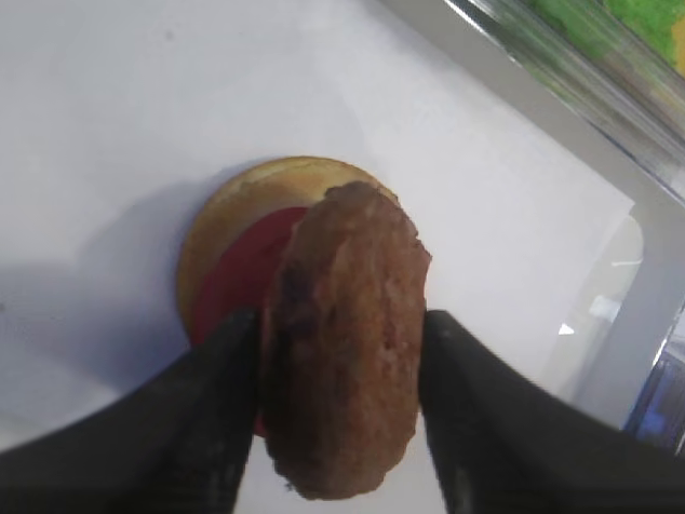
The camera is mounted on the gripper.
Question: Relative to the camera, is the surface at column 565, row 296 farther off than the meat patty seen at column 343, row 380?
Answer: yes

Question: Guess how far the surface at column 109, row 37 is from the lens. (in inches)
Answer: 7.1 in

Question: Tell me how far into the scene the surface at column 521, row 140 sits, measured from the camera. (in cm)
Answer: 24.3 cm

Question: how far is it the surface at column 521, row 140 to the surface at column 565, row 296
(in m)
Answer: 0.080 m

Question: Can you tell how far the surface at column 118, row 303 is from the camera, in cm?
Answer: 19.1 cm

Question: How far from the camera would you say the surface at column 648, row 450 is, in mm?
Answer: 64 mm

